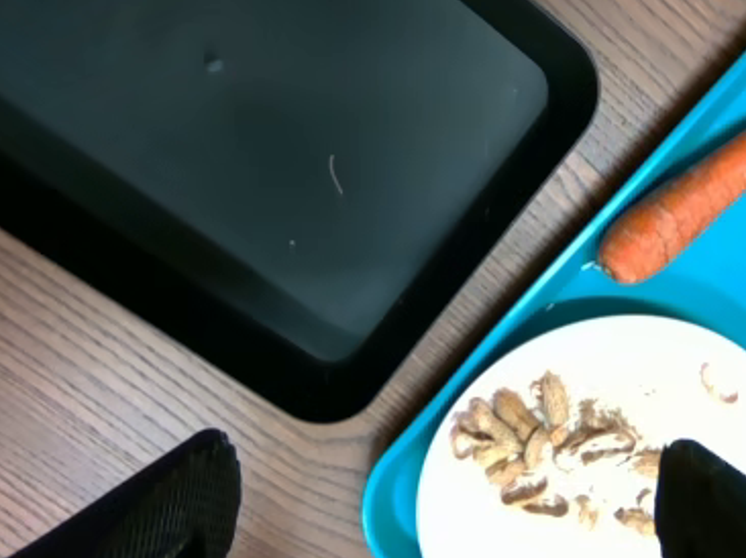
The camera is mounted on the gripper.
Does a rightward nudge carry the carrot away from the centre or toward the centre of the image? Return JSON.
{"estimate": "away from the centre"}
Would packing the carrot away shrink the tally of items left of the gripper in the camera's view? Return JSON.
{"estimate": "no"}
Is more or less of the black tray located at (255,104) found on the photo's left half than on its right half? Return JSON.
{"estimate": "more"}
